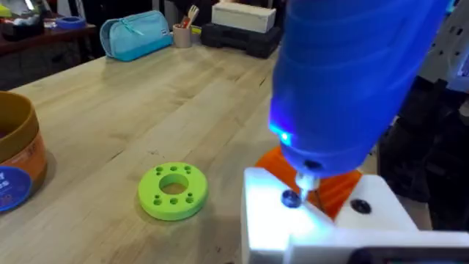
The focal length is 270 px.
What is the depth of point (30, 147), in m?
0.32
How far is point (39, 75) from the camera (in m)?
2.19
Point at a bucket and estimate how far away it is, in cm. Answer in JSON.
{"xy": [15, 165], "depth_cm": 30.4}
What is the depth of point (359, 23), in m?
0.07
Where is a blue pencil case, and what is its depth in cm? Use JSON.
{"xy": [135, 33], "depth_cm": 70.5}
